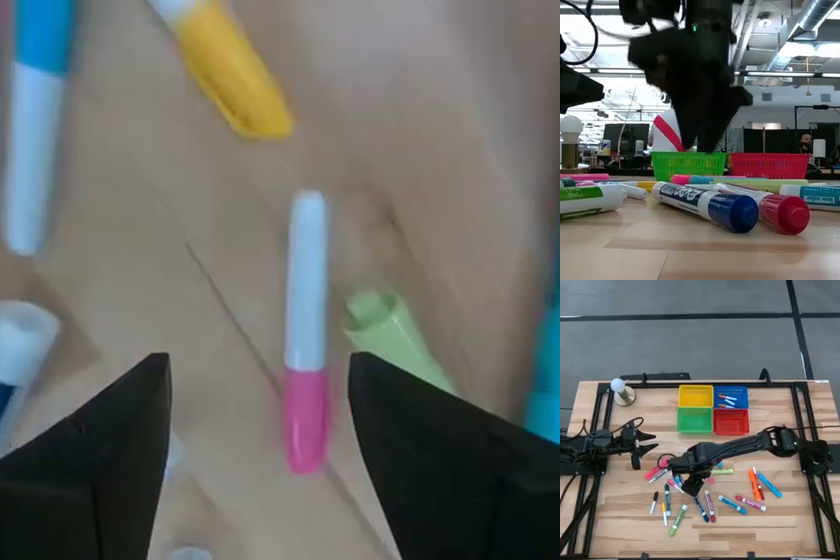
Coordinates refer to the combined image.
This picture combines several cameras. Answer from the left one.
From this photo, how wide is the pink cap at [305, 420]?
13 mm

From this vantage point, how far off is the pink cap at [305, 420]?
152 mm

